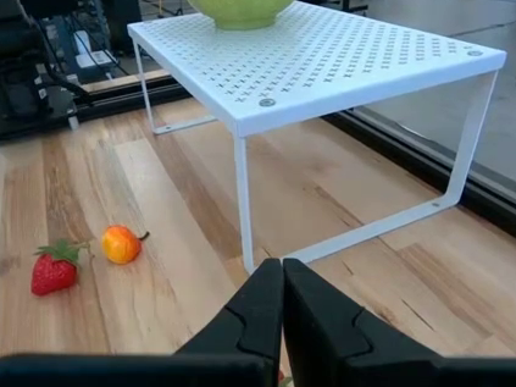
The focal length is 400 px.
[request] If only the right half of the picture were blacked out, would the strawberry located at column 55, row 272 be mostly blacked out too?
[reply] no
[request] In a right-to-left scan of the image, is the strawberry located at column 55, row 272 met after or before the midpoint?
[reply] after
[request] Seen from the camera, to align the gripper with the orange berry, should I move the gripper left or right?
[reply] left
